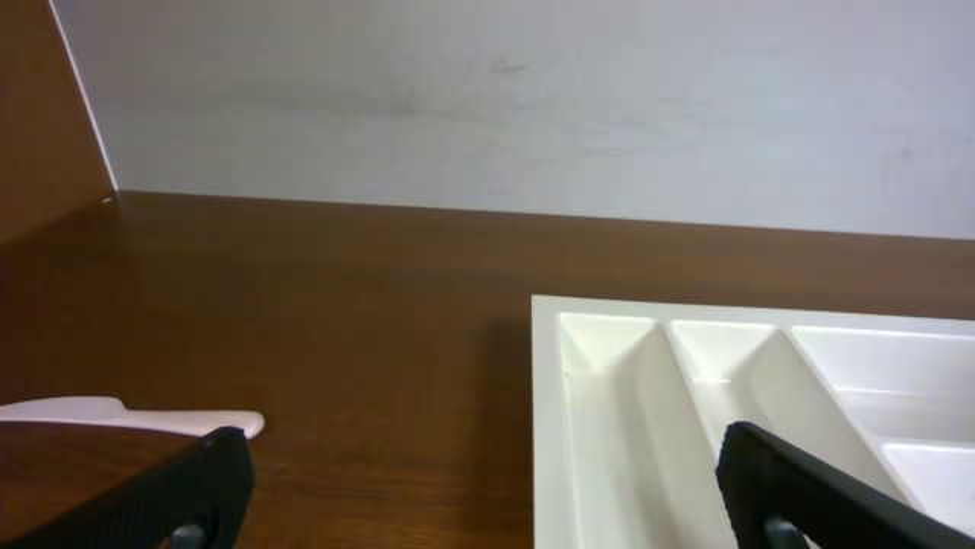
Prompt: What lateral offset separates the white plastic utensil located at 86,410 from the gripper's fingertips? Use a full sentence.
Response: Lining my fingers up with the white plastic utensil located at 86,410 takes a sideways move of 26.4 cm to the left.

